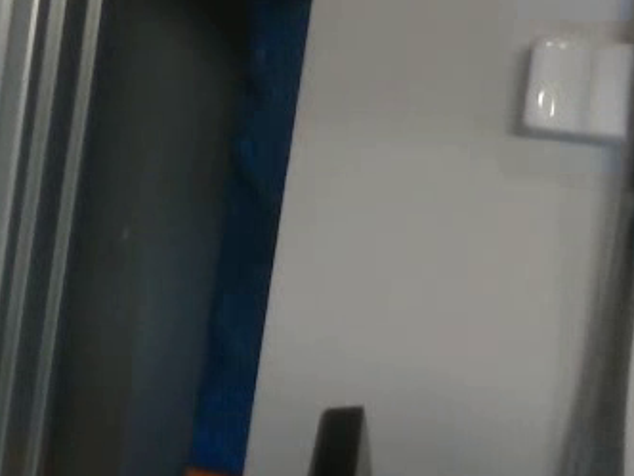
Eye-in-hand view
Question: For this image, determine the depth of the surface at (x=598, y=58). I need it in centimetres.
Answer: 37.6

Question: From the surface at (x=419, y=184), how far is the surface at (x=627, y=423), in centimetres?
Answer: 11.0

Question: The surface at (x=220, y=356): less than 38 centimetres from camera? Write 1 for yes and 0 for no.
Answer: 0

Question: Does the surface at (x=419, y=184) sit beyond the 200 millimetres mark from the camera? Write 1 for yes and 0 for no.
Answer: 1

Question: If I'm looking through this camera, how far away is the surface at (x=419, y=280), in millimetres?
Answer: 411

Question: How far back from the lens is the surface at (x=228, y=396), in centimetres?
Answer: 68.4

